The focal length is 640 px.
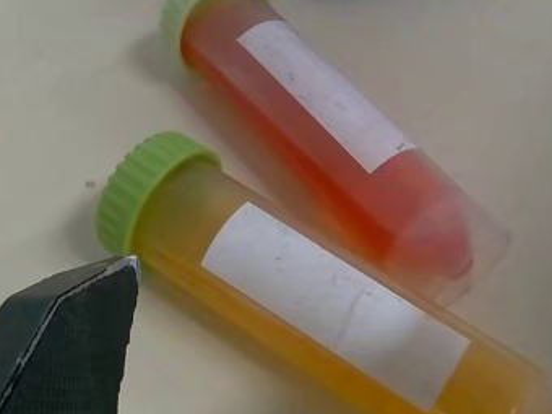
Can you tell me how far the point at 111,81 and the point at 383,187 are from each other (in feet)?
0.320

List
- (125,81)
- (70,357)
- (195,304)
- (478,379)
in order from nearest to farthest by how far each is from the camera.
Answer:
1. (70,357)
2. (478,379)
3. (195,304)
4. (125,81)

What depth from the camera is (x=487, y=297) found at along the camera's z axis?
0.525 feet

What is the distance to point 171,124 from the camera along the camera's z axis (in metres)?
0.192

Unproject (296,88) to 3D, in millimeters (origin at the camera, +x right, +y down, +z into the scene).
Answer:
(5, -30, 166)

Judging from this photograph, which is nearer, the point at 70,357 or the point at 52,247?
the point at 70,357

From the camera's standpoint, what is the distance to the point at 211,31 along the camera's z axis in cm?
17.9

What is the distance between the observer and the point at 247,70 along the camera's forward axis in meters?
0.171

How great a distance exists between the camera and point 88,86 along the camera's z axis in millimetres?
199

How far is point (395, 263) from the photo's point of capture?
148 mm

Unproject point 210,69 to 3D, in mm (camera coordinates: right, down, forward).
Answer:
(-18, -39, 181)

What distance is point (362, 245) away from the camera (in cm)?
15.6

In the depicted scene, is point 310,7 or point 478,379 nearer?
point 478,379

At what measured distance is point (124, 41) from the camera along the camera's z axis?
21.1 centimetres

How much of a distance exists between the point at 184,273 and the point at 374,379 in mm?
47

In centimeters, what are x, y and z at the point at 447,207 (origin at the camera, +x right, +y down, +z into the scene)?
(4.1, 0.0, 15.1)

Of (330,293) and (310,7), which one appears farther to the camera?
(310,7)

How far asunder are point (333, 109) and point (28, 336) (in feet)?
0.357

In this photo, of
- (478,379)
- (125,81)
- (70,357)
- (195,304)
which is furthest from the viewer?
(125,81)

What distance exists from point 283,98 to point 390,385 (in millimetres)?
79

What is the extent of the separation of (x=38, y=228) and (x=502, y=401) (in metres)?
0.122

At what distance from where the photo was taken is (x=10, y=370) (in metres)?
0.064
